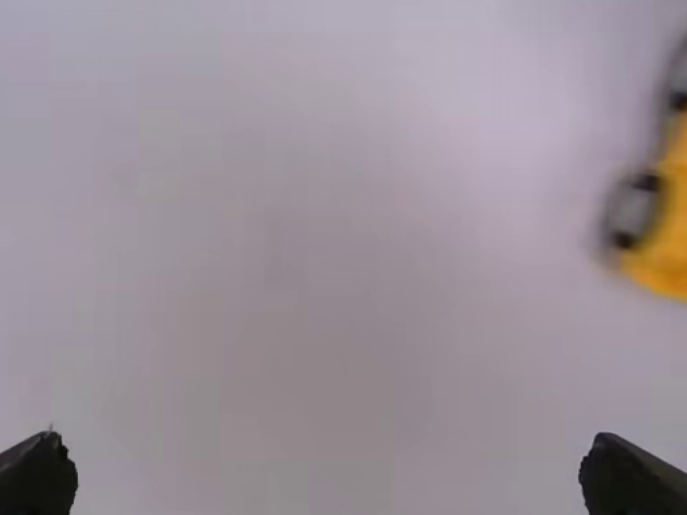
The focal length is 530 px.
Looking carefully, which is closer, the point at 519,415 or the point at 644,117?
the point at 644,117

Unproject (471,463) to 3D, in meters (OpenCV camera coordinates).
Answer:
(0.055, 0.089, 0.226)

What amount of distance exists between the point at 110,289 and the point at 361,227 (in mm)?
113

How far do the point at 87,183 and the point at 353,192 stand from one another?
0.112m

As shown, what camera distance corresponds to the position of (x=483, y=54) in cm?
19.1

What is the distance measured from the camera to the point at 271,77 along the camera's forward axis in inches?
7.86

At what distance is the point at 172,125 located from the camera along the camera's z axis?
0.207 meters

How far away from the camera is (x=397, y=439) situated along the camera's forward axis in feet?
0.745

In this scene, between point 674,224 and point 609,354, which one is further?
point 609,354

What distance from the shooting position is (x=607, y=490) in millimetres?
88

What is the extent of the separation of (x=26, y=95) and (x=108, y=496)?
190mm

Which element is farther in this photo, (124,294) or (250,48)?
(124,294)

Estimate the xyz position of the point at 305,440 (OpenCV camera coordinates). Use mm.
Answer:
(-17, 82, 232)

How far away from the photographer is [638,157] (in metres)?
0.194

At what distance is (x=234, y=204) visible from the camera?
0.694 feet

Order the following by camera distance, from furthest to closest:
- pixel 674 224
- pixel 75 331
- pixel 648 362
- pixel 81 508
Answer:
pixel 81 508, pixel 75 331, pixel 648 362, pixel 674 224

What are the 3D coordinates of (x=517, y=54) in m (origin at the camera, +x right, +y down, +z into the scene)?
(0.062, -0.072, 0.191)

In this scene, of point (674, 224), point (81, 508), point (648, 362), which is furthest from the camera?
point (81, 508)

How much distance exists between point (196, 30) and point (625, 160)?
0.166 m

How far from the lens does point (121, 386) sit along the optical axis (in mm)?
235

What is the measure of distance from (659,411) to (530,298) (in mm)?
71

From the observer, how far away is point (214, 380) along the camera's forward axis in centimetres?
22.9

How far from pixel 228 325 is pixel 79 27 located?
0.133 metres
